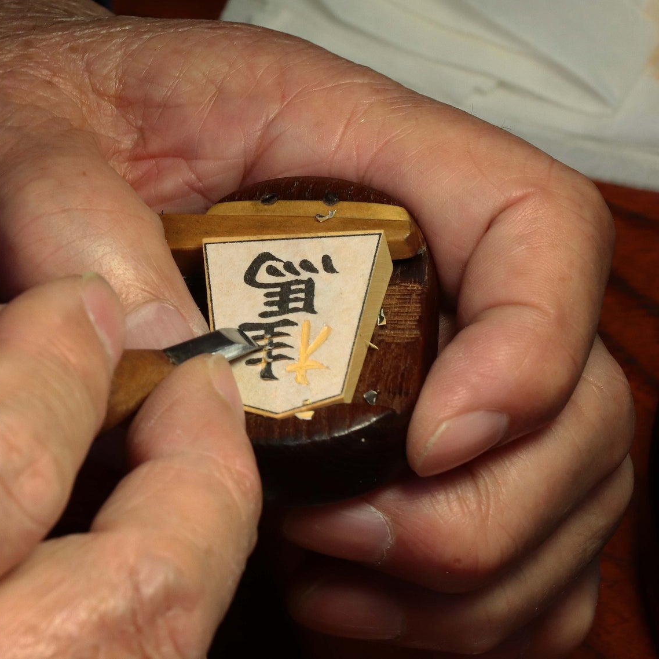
The camera depth at the paper template on piece at 297,312 is 220mm.
The range from the camera to the dark wooden base at 388,373 is 215mm.
From the lens, the metal blade at 212,346 is about 205mm away.
The distance between the lens and pixel 564,343 is 226mm.
The camera is separated from pixel 174,385 by 193mm.
Comparing how far pixel 361,298 and pixel 21,473 are from the camera, the farther is pixel 361,298.
